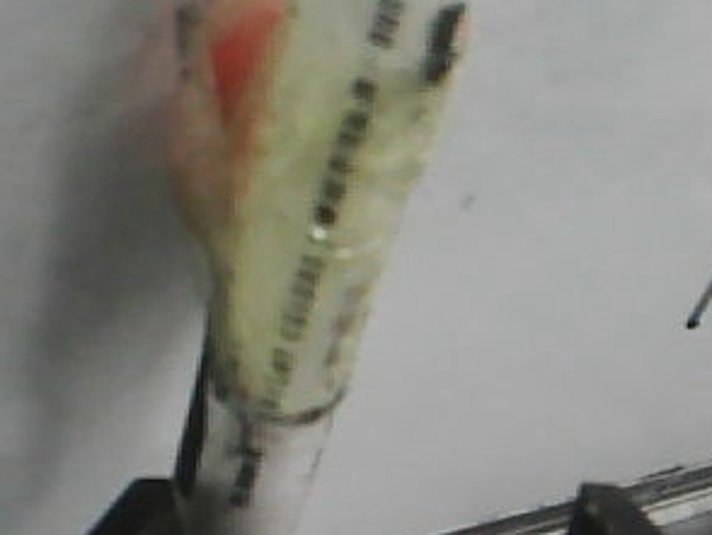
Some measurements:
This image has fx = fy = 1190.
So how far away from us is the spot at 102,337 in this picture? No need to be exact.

Somewhere near 5 inches.

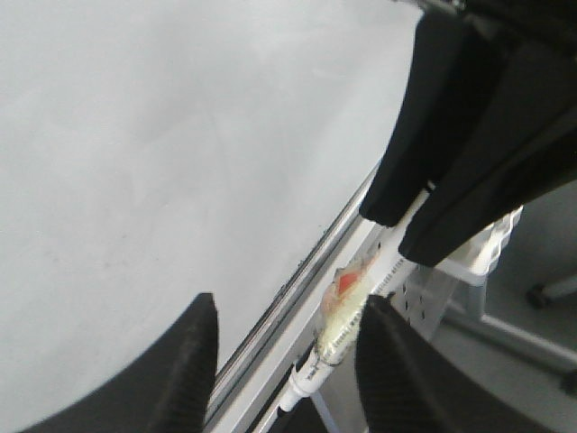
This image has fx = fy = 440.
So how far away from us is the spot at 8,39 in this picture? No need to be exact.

Somewhere near 6 inches.

